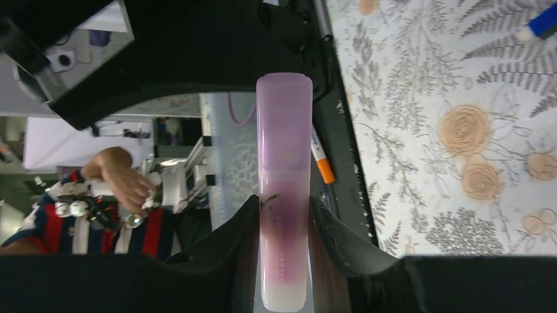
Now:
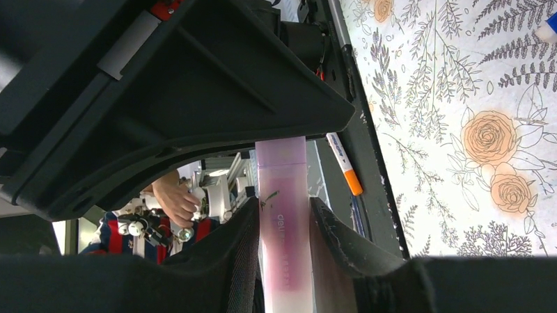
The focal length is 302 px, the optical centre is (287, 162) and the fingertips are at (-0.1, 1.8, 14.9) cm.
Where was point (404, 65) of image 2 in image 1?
[386, 57]
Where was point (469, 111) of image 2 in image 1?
[447, 105]
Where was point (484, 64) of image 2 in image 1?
[465, 61]
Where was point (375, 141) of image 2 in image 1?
[351, 131]
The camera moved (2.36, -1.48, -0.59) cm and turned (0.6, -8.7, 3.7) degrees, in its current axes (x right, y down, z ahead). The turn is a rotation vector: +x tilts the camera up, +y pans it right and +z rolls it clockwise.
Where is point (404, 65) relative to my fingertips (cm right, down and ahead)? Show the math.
Match in image 1: (386, 57)
Lens distortion: small
Without the rotation = (386, 57) rotated by (-0.6, 8.7, -3.7) degrees = (432, 46)
Parallax in x = 432 - 404 = 28 px
Pixels from centre = 432 - 287 = 145 px
Depth = (focal length * move right - pixels from centre * move ahead) / parallax = (302 * 2.36 - 145 * (-0.59)) / 28 = (712.72 - (-85.55)) / 28 = 798.27 / 28 = 28.5 cm
Right of the camera = (x - centre x) * depth / focal length = (404 - 287) * 28.5 / 302 = 11.0 cm
Down from the camera = (y - centre y) * depth / focal length = (65 - 162) * 28.5 / 302 = -9.2 cm
Offset = (right, down, depth) - fingertips = (11.0, -9.2, 28.5) - (-0.1, 1.8, 14.9) = (11.1, -11.0, 13.6) cm
Between the fingers? no
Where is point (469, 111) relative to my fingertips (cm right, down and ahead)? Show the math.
Match in image 1: (447, 105)
Lens distortion: small
Without the rotation = (447, 105) rotated by (-0.6, 8.7, -3.7) degrees = (506, 90)
Parallax in x = 506 - 469 = 37 px
Pixels from centre = 506 - 287 = 219 px
Depth = (focal length * move right - pixels from centre * move ahead) / parallax = (302 * 2.36 - 219 * (-0.59)) / 37 = (712.72 - (-129.21)) / 37 = 841.93 / 37 = 22.8 cm
Right of the camera ~ 13.9 cm
Down from the camera ~ -3.8 cm
Offset = (right, down, depth) - fingertips = (13.9, -3.8, 22.8) - (-0.1, 1.8, 14.9) = (14.0, -5.6, 7.9) cm
Between the fingers? no
